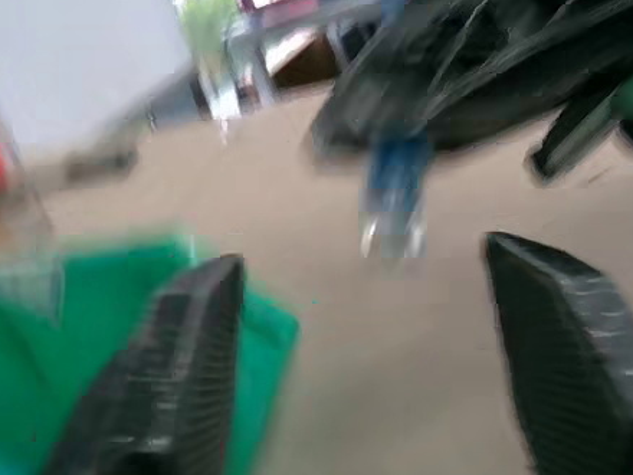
Question: Give me the depth of point (511, 363).
Answer: 0.093 m.

Question: Work out how far point (547, 32) is from point (158, 399).
Answer: 0.087 m.

Question: i need the depth for point (547, 32)
Answer: 0.098 m.

Question: How far off is point (511, 5) from whoever took this picture?
Answer: 0.099 m.

Question: Which is further off, point (158, 399) or point (504, 42)?
Answer: Point (504, 42).

Question: Identify whichever of point (164, 399) and point (373, 79) lies farther from the camera.
Answer: Point (373, 79).

Question: how far point (373, 79) from point (511, 5)
Answer: 0.028 m.

